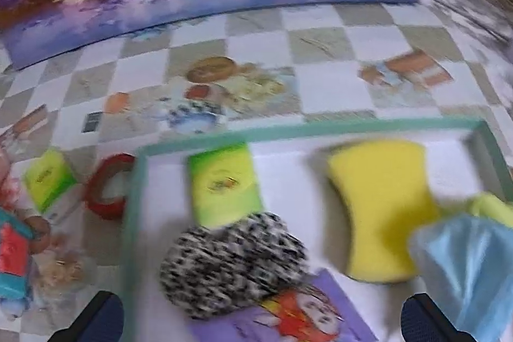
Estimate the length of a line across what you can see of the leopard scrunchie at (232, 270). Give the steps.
Real size ≈ 9.3 cm
Edge pixels: (161, 285), (301, 242)
Size in pixels = sqrt((301 - 161)^2 + (285 - 242)^2) = 146 px
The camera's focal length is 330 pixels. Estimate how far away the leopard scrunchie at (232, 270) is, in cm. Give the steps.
Depth = focal length * real size / size in pixels = 330 * 9.3 / 146 = 21.0 cm
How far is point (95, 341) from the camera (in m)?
0.082
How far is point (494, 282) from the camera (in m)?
0.138
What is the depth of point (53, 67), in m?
0.373
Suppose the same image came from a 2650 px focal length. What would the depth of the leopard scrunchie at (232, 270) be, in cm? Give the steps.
Depth = focal length * real size / size in pixels = 2650 * 9.3 / 146 = 168.8 cm
